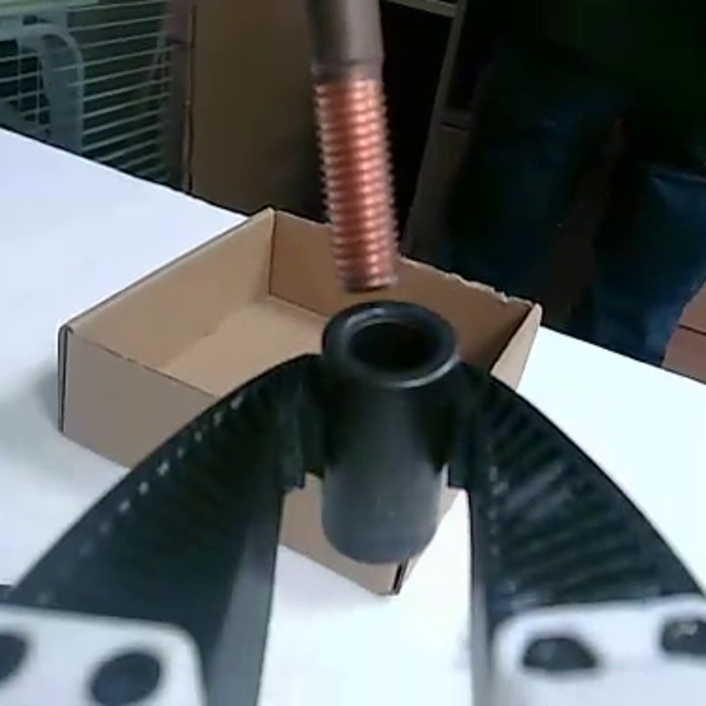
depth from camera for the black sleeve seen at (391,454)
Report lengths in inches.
5.0 in

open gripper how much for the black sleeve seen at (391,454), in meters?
0.019 m

